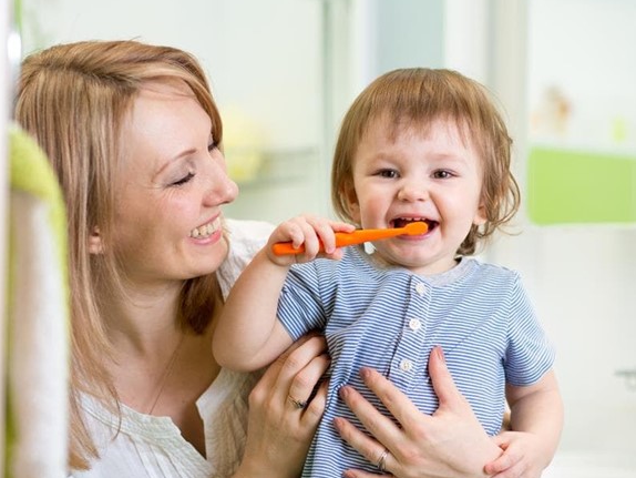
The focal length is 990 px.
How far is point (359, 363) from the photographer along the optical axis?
110 cm

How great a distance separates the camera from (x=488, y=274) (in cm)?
118

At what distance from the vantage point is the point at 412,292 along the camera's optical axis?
110 cm

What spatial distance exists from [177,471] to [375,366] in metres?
0.29

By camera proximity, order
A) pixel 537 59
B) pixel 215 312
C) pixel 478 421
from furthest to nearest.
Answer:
pixel 537 59 → pixel 215 312 → pixel 478 421

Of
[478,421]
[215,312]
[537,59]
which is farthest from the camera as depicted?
[537,59]

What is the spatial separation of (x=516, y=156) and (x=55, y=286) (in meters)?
1.74

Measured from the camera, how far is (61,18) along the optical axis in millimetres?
2593

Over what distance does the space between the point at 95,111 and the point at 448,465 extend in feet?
1.84

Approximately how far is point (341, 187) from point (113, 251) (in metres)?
0.29

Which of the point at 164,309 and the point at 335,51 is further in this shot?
the point at 335,51

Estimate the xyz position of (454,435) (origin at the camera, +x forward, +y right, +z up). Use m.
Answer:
(1.03, 0.14, -0.21)

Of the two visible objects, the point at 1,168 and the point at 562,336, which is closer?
the point at 1,168

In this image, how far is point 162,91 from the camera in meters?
1.18

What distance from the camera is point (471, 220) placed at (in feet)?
3.79

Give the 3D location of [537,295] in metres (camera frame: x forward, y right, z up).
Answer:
(2.35, 0.52, -0.13)

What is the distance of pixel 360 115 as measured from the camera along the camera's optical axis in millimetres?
1177

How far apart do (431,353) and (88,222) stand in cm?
43

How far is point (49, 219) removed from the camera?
65cm

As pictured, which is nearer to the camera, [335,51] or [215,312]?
[215,312]

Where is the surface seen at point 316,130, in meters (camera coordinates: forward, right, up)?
(2.68, 0.00, 0.29)

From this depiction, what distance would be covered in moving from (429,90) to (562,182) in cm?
119

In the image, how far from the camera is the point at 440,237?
1.12m
